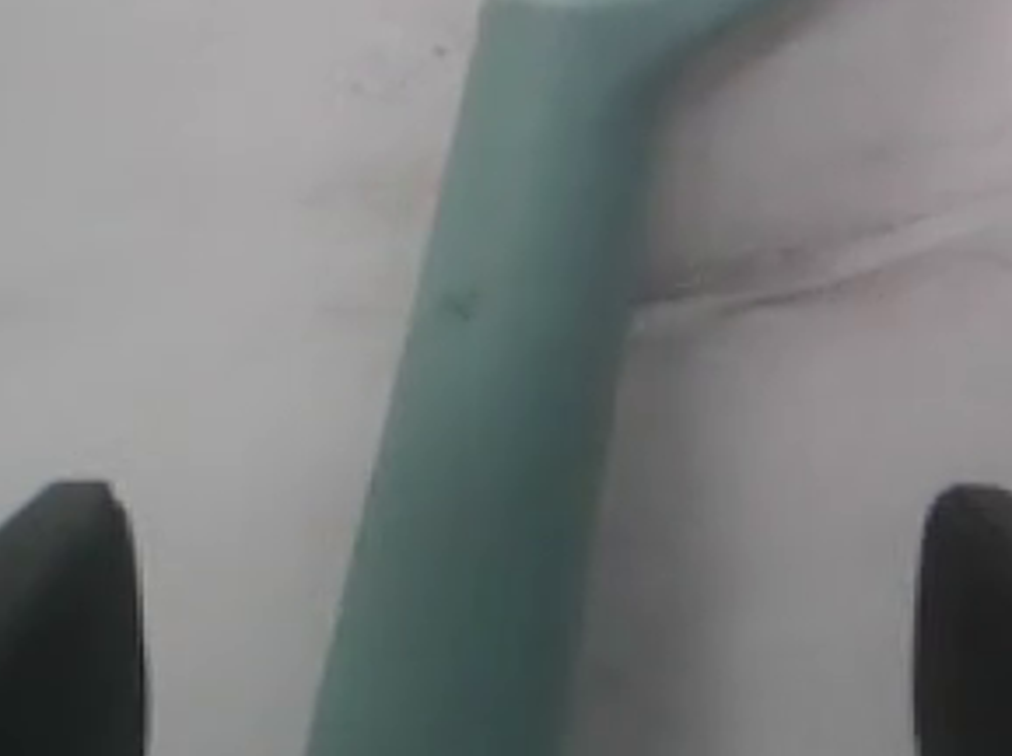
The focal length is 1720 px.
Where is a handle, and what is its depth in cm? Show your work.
Pixel: (435, 740)
Endpoints: (367, 504), (588, 541)
Apparent size = √((588 - 367)² + (541 - 504)²) = 224 px
True size ≈ 2.0 cm
Depth = focal length · true size / apparent size = 1720 · 2.0 / 224 = 15.4 cm
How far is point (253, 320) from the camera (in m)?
0.160
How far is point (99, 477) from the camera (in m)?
0.163
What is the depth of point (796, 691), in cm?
16.8
